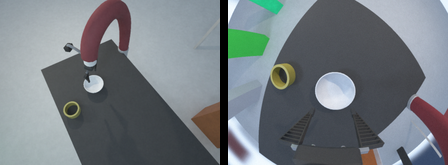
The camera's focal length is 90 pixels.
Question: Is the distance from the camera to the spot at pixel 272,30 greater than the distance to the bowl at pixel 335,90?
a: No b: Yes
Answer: b

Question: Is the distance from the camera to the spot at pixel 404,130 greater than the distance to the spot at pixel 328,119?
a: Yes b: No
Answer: a

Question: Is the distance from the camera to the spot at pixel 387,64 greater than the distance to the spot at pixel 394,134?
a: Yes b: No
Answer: b

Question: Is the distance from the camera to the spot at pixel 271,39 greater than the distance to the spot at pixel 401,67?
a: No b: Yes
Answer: b

